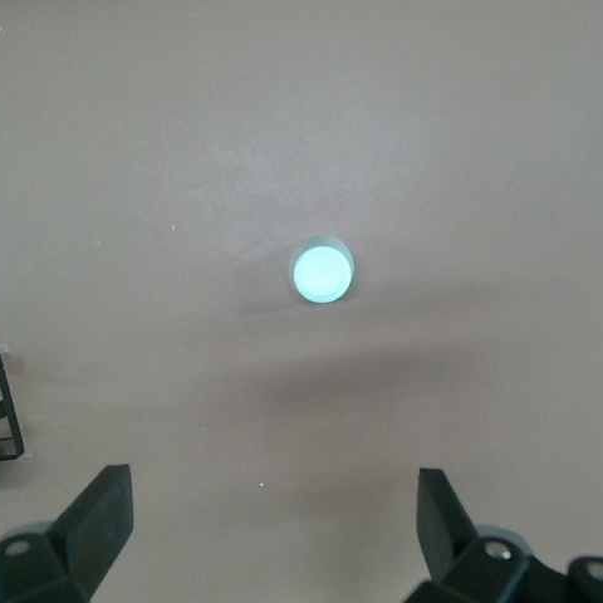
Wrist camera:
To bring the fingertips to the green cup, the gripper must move 2 cm right, 6 cm up and 32 cm forward.
